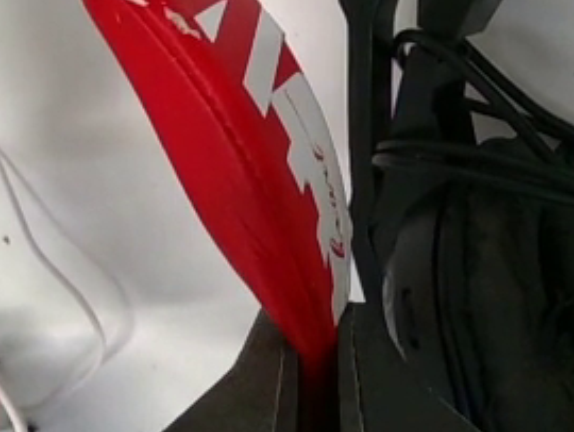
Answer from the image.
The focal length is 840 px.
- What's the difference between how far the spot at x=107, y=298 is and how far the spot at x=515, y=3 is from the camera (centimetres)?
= 14.3
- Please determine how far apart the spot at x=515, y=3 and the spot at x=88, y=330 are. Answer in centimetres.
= 24.2
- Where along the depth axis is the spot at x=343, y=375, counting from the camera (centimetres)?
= 10.7
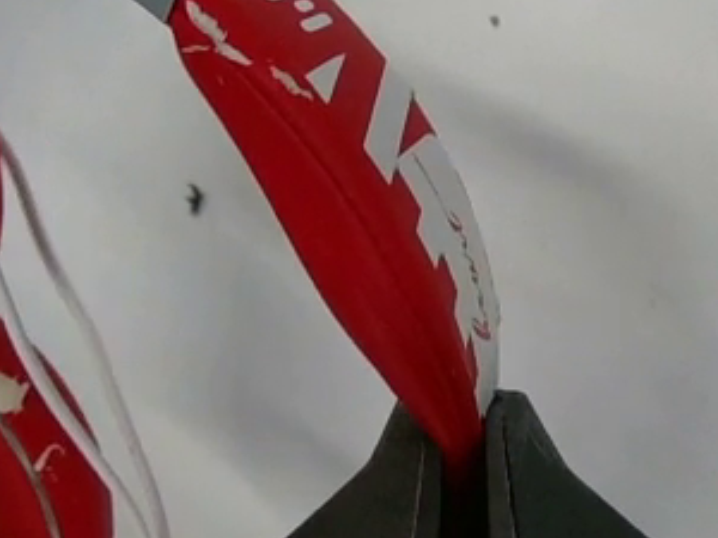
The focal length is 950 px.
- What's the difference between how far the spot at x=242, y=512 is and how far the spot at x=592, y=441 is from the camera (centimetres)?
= 8.8
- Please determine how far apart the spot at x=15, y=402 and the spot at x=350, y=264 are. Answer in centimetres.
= 12.2
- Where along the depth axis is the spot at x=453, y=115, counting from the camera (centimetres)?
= 37.0
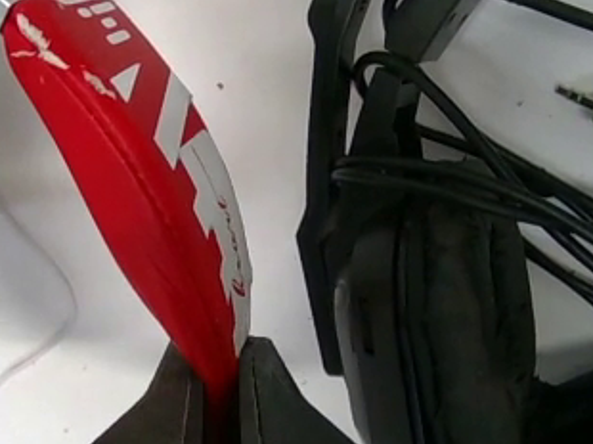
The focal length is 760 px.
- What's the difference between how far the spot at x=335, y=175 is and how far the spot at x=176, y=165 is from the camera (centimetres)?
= 8.1
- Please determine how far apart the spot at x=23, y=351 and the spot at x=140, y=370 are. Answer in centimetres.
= 6.9
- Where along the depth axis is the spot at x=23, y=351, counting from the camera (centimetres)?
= 35.0
